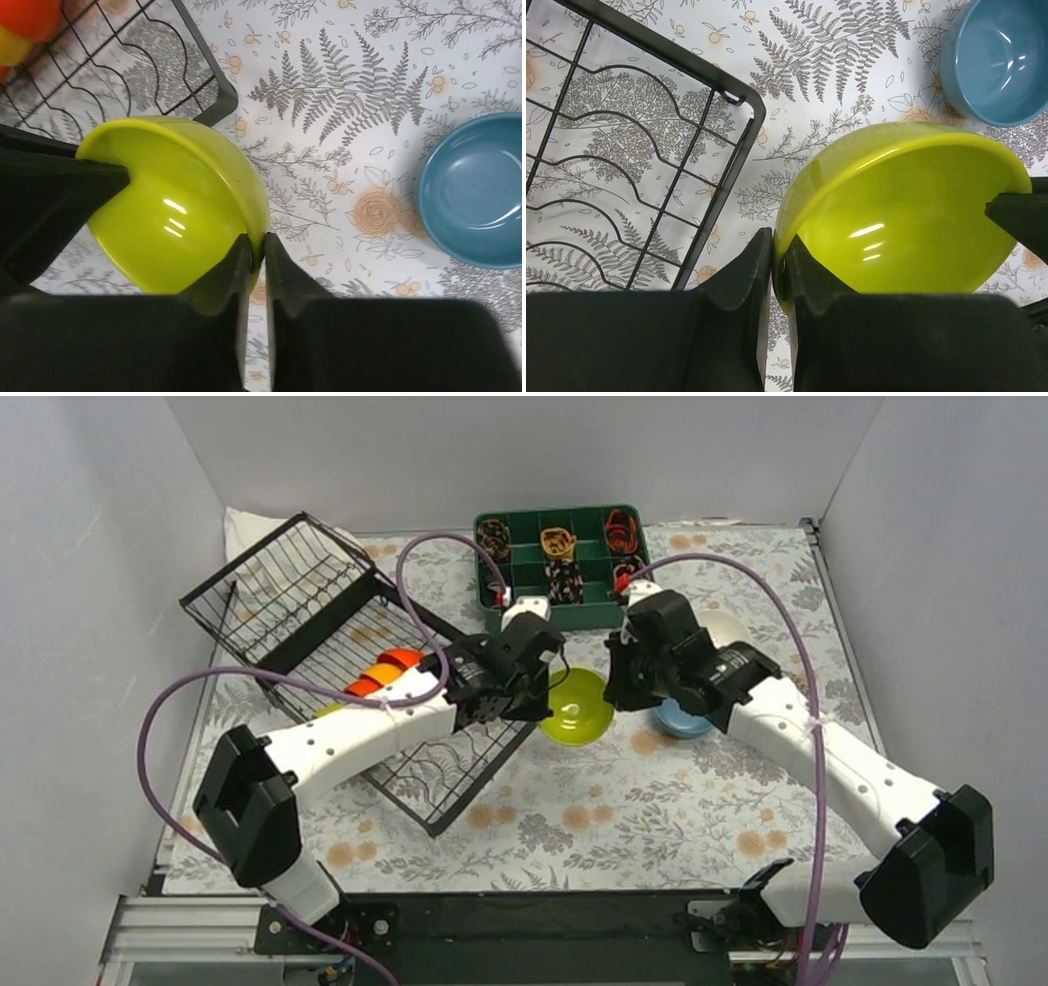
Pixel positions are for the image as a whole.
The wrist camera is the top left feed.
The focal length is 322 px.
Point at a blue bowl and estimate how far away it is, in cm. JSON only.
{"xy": [477, 188], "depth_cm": 26.8}
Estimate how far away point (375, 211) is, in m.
0.297
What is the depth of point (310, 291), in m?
0.081
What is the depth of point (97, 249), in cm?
36.8
